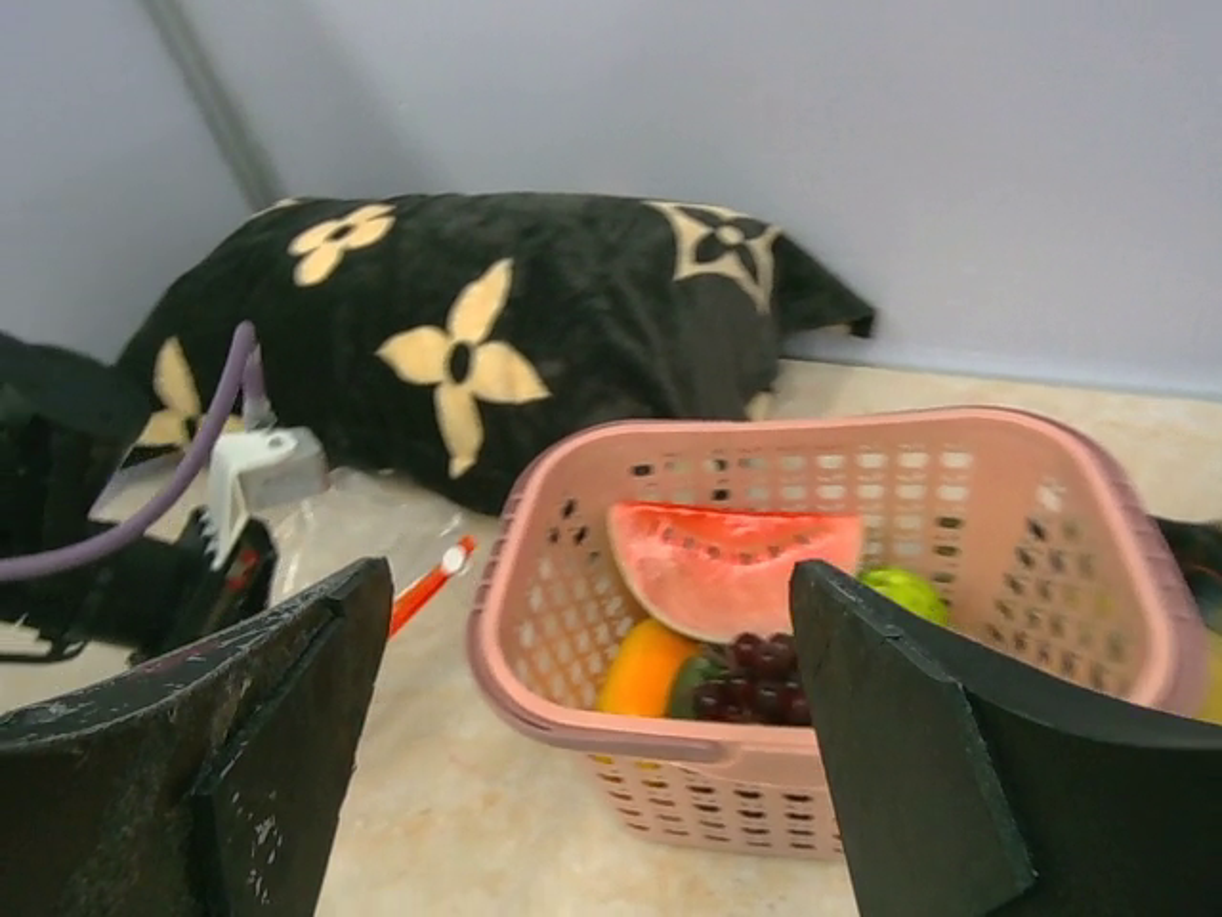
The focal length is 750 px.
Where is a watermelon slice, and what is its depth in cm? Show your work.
Position in the image: (707, 572)
Opposite edges: (729, 641), (736, 512)
Apparent span = sqrt((736 - 729)^2 + (641 - 512)^2) = 129 px
Physical span ≈ 7.6 cm
Depth = focal length * physical span / apparent span = 750 * 7.6 / 129 = 44.2 cm
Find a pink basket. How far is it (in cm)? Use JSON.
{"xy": [999, 505], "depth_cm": 40.5}
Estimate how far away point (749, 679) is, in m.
0.409
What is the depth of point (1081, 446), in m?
0.351
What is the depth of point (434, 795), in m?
0.477
